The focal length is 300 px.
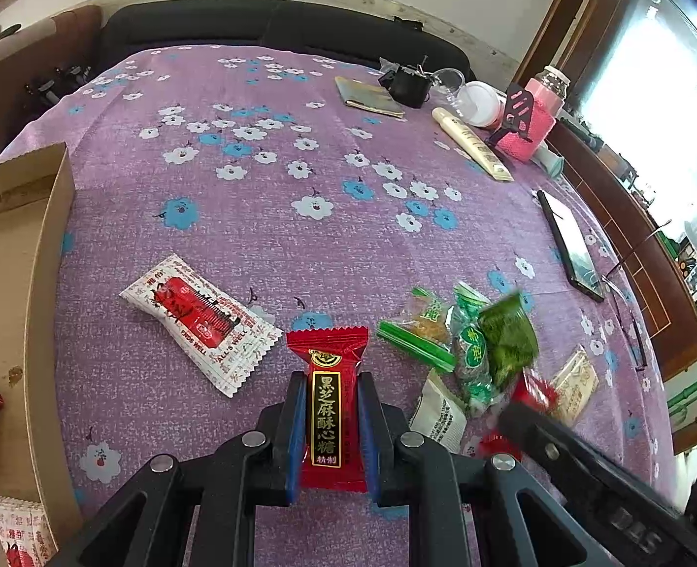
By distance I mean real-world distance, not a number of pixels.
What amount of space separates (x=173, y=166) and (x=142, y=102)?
0.153 meters

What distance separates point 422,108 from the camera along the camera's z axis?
414 millimetres

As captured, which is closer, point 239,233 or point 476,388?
point 476,388

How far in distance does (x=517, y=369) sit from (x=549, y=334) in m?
0.094

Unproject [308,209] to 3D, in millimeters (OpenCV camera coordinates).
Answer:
(-25, -48, 192)

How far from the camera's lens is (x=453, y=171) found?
0.963 ft

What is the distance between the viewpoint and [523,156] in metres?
0.416

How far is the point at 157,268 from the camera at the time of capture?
125 millimetres

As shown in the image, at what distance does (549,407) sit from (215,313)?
17.7 centimetres

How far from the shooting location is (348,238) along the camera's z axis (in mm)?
187

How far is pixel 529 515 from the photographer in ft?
0.153

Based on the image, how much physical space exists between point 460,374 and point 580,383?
12.6cm

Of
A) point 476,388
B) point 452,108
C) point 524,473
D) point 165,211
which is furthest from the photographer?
point 452,108

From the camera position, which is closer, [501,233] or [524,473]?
[524,473]

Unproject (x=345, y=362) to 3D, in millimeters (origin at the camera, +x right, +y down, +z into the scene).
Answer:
(-1, 31, 116)

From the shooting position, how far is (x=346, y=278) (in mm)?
169

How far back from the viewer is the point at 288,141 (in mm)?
232
